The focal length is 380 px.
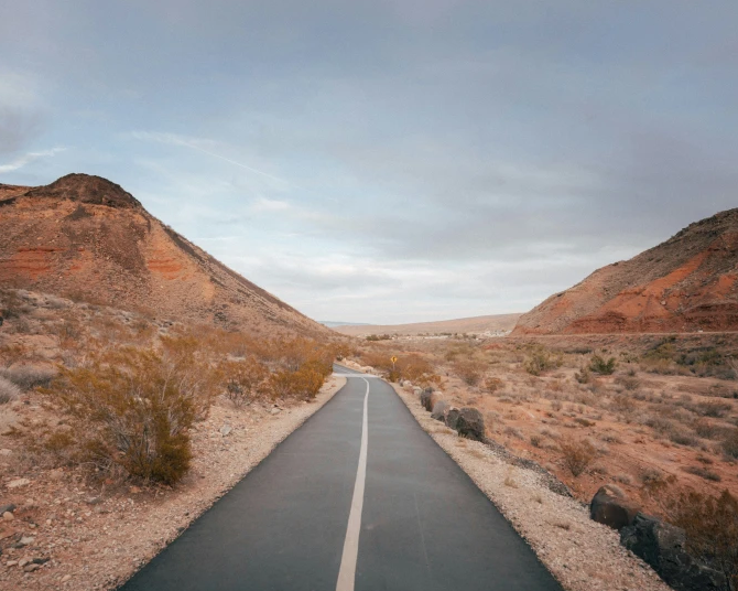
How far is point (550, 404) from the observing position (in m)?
16.8

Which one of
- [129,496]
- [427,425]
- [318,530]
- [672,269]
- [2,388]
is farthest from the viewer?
[672,269]

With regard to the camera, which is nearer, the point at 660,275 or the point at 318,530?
the point at 318,530

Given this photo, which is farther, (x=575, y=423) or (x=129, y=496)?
(x=575, y=423)

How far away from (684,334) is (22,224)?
67.8 m

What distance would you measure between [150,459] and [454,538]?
4.61 m

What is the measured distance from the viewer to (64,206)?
4433cm

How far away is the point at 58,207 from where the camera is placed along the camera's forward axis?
144 ft

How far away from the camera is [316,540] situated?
429 centimetres

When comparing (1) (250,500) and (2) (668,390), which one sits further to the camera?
(2) (668,390)

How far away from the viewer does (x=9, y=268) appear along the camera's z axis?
36353mm

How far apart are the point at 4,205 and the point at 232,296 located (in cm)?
2749

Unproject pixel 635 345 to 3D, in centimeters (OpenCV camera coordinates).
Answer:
(2483, 473, 3594)

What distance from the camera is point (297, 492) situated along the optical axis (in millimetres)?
5788

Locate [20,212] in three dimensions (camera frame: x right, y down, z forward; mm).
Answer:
(-40387, -9572, 42860)

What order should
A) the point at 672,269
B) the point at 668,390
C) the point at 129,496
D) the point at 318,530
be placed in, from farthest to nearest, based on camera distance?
the point at 672,269, the point at 668,390, the point at 129,496, the point at 318,530

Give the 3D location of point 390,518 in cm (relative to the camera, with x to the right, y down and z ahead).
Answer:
(28, 298, 504)

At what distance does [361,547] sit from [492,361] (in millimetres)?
34560

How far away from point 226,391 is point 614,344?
39434 millimetres

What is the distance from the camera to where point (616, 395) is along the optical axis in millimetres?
18687

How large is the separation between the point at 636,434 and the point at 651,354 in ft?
76.2

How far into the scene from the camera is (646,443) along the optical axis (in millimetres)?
11355

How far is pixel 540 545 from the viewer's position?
15.1 ft
